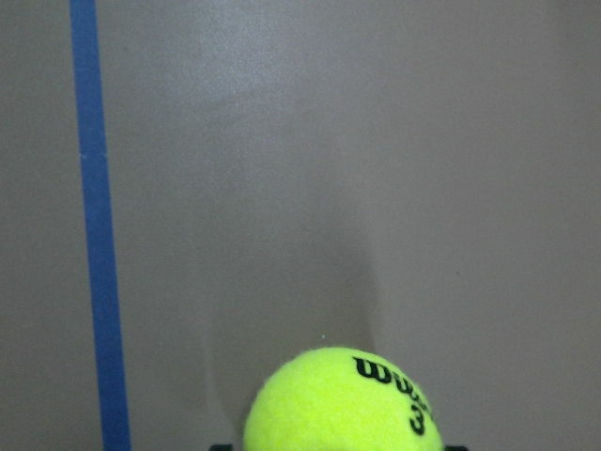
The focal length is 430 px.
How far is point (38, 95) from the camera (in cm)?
17.8
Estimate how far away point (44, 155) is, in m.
0.176
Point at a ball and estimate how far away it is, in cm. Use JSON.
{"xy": [336, 398], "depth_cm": 14.4}
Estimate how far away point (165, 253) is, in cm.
18.2
